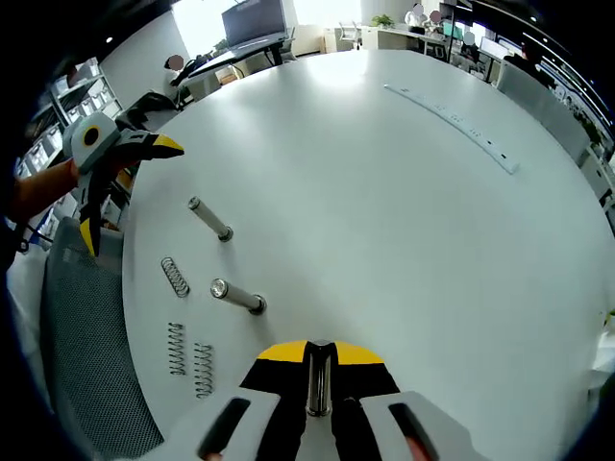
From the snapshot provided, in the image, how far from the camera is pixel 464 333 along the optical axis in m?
0.123

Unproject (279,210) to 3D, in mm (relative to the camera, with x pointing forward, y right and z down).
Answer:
(196, -38, -33)

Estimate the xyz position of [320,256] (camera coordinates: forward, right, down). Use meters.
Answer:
(0.170, 0.002, 0.010)

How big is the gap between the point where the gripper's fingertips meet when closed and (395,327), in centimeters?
5.6

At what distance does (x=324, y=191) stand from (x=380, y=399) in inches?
7.14

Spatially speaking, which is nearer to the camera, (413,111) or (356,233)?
(356,233)

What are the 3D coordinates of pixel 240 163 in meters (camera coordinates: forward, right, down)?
(0.240, -0.102, -0.107)

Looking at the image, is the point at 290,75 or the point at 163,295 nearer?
the point at 163,295

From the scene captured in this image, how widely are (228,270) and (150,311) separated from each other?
12.2 cm

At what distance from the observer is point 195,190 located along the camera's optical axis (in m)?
0.234

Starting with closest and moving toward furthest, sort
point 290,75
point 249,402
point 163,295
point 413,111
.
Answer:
point 249,402 → point 163,295 → point 413,111 → point 290,75

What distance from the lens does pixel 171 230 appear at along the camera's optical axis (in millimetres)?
210

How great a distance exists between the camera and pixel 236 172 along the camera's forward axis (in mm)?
234

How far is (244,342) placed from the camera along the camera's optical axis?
146 millimetres

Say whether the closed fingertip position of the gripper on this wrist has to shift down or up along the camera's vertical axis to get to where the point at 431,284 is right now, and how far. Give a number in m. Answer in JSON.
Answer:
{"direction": "up", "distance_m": 0.029}

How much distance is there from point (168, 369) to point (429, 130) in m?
0.443

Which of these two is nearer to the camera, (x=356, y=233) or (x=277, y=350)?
(x=277, y=350)

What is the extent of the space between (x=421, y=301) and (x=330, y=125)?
25.0 centimetres

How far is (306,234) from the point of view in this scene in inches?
7.12

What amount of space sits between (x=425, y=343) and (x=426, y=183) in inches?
6.20

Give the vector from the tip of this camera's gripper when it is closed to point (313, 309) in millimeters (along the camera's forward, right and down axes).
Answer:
(26, -7, -11)

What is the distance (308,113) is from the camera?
276 millimetres

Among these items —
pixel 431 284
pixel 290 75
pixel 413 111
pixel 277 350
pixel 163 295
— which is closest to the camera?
pixel 277 350

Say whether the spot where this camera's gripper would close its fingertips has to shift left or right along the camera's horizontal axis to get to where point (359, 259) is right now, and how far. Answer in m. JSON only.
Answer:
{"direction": "right", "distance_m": 0.031}

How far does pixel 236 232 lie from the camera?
0.192m

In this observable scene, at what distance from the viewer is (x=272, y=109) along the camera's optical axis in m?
0.303

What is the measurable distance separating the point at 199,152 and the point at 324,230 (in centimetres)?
27.3
